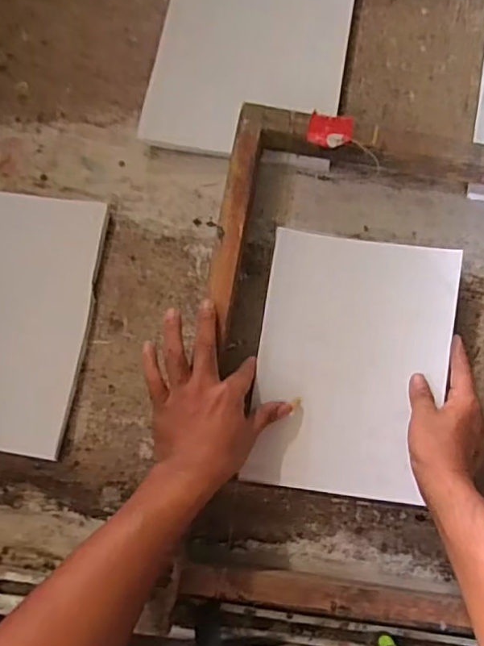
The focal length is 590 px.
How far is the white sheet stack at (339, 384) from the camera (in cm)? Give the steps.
Edge pixels: (369, 241), (334, 496)
Physical span ≈ 27.1 cm
Span in the image = √((369 − 334)² + (496 − 241)²) = 257 px
Depth = focal length × physical span / span in the image = 590 × 27.1 / 257 = 62.2 cm
